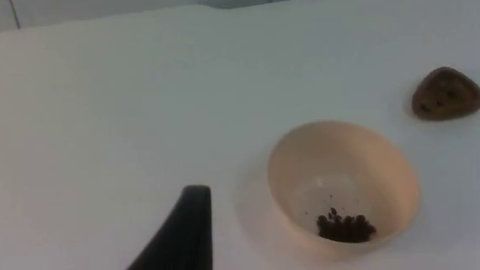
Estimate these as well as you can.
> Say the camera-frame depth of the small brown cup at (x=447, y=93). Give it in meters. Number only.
0.645
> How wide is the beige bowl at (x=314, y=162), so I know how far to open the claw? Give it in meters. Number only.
0.135
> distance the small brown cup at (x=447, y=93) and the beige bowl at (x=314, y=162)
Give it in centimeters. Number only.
21.6
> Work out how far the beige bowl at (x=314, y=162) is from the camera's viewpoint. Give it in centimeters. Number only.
55.3
